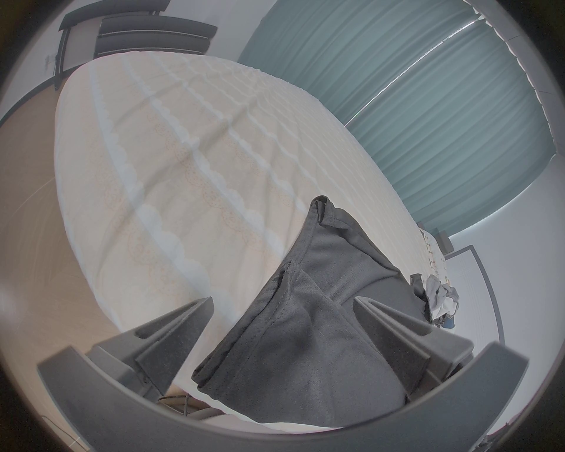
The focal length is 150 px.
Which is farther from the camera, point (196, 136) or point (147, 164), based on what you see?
point (196, 136)

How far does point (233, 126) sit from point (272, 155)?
0.076m

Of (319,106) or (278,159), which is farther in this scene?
(319,106)

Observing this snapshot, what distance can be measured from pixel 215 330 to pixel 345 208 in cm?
28.4

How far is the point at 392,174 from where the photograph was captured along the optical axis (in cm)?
131.3

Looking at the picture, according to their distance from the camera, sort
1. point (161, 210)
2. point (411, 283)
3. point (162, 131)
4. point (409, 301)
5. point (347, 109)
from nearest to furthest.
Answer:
point (161, 210) → point (162, 131) → point (409, 301) → point (411, 283) → point (347, 109)

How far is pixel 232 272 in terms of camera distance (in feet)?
0.382

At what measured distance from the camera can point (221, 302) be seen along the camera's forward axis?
101mm

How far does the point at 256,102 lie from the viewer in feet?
0.934

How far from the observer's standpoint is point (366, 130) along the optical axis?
1.228m

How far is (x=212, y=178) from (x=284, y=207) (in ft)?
0.289

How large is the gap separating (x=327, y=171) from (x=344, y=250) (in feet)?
0.619

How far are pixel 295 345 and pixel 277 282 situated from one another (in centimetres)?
5.5

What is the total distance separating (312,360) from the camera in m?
0.103

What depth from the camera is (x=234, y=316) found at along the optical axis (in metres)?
0.101

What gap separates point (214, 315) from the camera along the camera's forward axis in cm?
9.4

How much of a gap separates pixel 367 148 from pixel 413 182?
593 millimetres

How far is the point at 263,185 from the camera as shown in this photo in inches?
7.15

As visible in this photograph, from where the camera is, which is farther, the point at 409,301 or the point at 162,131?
the point at 409,301

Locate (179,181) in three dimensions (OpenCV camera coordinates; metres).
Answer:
(-0.094, -0.041, 0.120)

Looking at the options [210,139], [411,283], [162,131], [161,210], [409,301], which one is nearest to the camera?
[161,210]

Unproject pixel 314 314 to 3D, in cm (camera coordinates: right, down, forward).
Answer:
(3.0, 8.1, 12.7)

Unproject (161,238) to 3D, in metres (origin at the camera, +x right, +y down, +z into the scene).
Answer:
(-0.089, 0.009, 0.095)
